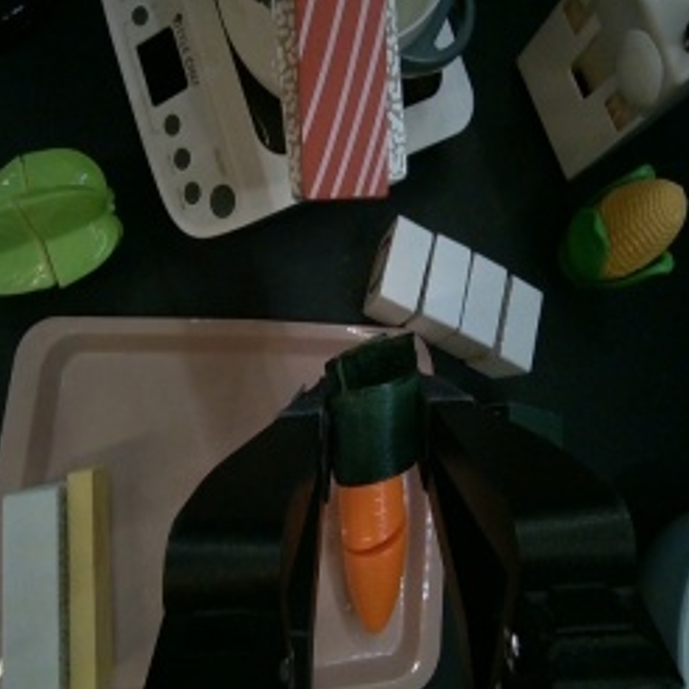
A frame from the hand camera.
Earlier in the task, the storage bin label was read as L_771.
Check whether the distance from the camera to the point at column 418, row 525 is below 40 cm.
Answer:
yes
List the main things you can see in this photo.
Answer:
I can see a gripper, a toy carrot with a dark green wrap, a pink tray, a toy corn cob, a green toy vegetable, a white segmented block, a white toy scale, a red striped item and a white and yellow block.
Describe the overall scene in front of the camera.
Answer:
A black gripper holds an orange toy carrot with a dark green band around its top, above a pink tray on a dark surface. Other play-kitchen items lie around it, including a toy corn cob, a green toy vegetable and a white segmented block. A white toy scale with a red striped item on top is at the far side.
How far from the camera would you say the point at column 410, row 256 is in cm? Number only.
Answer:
22.9
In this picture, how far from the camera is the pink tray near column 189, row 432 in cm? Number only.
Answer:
22.4
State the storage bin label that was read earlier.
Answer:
The storage bin label was read as L_771.
